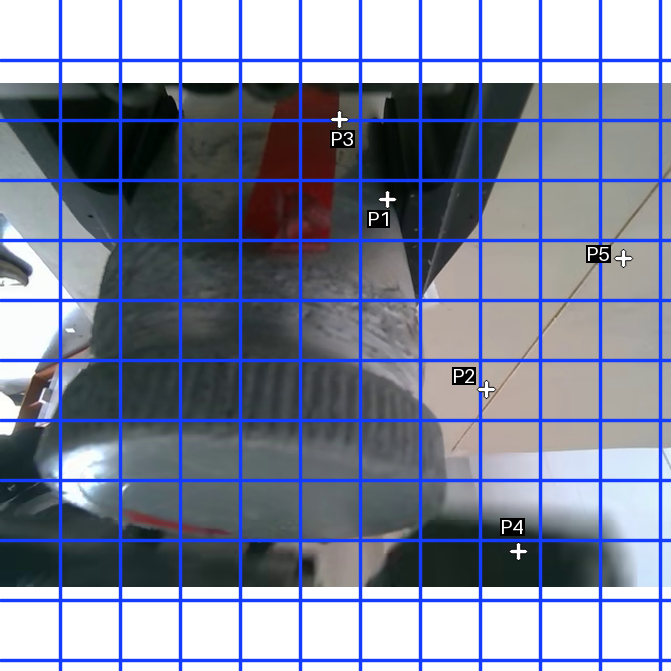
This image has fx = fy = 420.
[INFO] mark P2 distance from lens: 46.7cm
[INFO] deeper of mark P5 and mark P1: mark P5
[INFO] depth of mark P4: 7.1cm
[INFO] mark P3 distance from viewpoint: 6.3cm
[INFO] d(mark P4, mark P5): 30.0cm
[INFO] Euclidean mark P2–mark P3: 44.9cm
